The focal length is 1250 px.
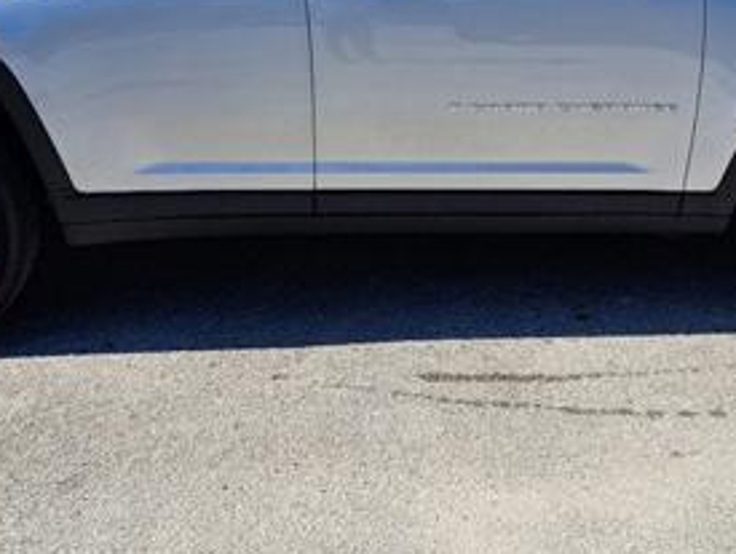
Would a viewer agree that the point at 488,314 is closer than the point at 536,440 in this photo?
No

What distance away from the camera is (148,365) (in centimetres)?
403

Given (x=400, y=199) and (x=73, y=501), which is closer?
(x=73, y=501)

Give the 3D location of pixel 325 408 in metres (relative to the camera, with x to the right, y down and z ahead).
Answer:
(-0.13, 0.38, 3.73)

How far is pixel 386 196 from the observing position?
4.06m

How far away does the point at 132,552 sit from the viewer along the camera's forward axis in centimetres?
301

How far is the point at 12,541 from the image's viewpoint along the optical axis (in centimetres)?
305

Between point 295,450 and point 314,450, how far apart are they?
51 mm

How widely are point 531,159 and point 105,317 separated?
5.23ft

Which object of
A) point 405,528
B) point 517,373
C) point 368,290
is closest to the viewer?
point 405,528

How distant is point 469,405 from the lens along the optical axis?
12.2 ft

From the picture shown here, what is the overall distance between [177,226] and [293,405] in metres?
0.75

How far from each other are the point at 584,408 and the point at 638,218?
0.76 metres

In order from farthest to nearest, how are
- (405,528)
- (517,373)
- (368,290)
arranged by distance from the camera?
(368,290)
(517,373)
(405,528)

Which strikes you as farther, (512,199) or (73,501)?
(512,199)

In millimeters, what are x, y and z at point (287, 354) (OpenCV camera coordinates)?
(-260, 247, 4101)

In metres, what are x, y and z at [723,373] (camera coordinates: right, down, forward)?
(1.10, 0.29, 3.94)

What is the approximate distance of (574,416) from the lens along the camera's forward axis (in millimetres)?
3661

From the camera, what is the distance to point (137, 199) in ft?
13.2

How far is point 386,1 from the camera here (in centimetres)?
383

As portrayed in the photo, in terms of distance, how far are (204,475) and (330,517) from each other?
401 millimetres

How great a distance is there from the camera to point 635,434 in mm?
3554

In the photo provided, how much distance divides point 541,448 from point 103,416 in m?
1.26
